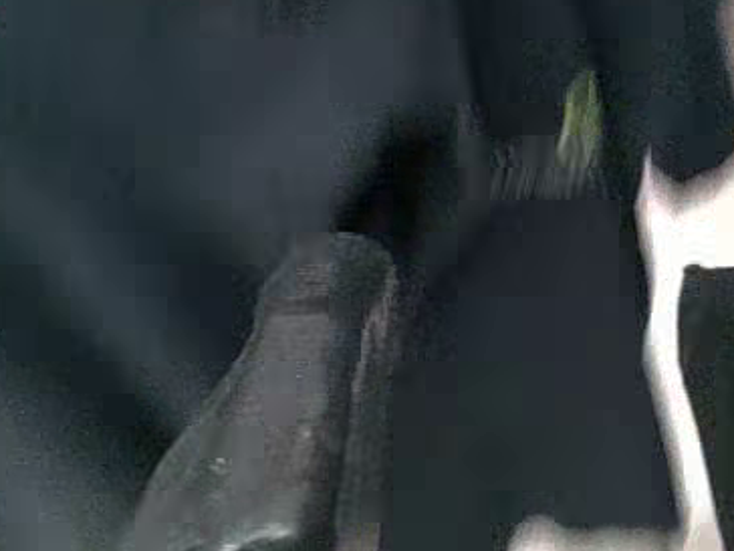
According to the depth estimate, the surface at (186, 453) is 65 millimetres from the camera.
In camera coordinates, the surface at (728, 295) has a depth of 69 millimetres.
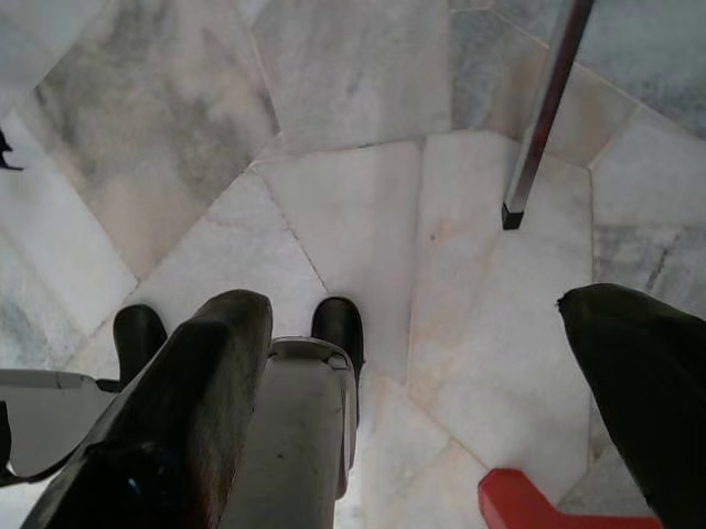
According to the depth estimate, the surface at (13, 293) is 654 millimetres from the camera.
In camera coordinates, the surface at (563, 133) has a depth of 630 millimetres.
